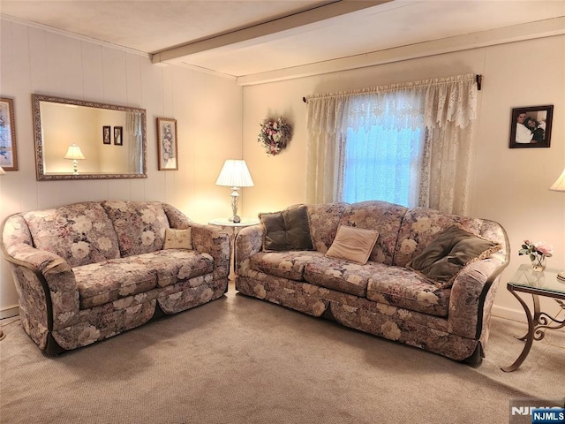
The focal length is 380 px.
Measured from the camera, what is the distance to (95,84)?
3574mm

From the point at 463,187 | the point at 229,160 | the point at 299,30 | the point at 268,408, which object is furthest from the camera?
the point at 229,160

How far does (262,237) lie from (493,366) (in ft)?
7.35

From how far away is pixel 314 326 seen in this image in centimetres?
313

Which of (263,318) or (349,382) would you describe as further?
(263,318)

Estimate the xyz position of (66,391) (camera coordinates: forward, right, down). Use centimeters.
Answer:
(216, -124, 103)

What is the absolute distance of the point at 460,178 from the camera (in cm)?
346

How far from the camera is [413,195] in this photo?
3.71 metres

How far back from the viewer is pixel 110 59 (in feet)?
12.0

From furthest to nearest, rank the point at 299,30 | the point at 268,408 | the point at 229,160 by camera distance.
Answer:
1. the point at 229,160
2. the point at 299,30
3. the point at 268,408

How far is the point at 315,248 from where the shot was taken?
3.92 metres

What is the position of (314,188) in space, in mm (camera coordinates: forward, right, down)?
(4492, 384, -279)

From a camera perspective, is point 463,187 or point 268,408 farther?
point 463,187

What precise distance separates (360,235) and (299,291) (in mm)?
785

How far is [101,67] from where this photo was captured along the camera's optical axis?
3.60 meters

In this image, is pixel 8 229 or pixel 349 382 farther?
pixel 8 229

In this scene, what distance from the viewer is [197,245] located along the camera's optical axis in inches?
147

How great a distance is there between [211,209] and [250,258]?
4.41 feet

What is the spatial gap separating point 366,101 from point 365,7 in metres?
1.49

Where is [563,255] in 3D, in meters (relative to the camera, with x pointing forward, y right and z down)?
(3.05, 2.27, 0.35)

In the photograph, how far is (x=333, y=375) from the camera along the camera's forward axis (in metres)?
2.39

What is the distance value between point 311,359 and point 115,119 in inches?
115

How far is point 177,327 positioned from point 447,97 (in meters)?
3.09
